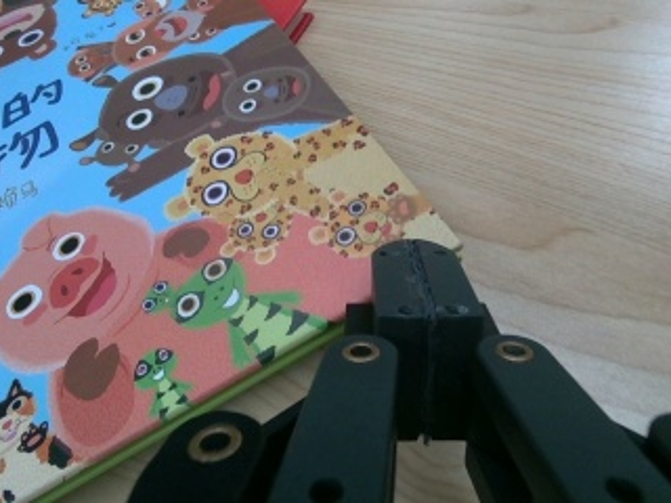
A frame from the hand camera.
(1) Range to the surface at 26,355?
Solution: ~106 millimetres
(2) Give the depth of the surface at 607,279 relative to the camera.
Solution: ~114 millimetres
(3) Distance between the surface at 370,172 and the surface at 495,443 please
Solution: ~79 millimetres
(4) Of the two, the surface at 426,474 and the surface at 370,172, which is closest to the camera?
Solution: the surface at 426,474
(5) Quick one: depth of the surface at 495,443?
Solution: ~68 millimetres
